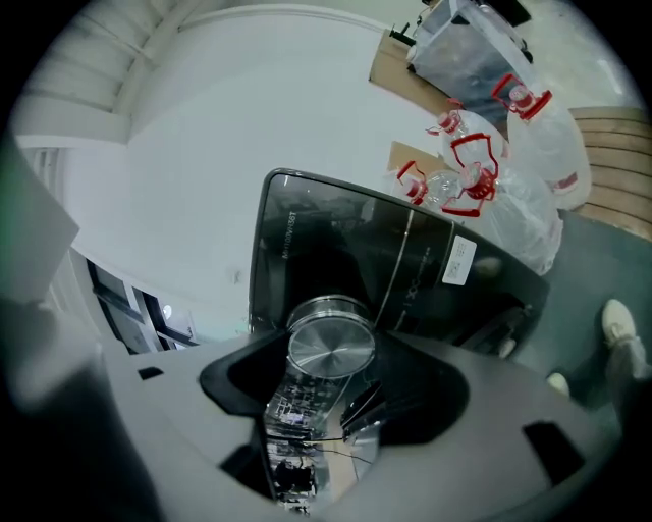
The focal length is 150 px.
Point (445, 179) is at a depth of 46 centimetres.
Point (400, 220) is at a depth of 9 centimetres.
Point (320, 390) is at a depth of 12 centimetres.
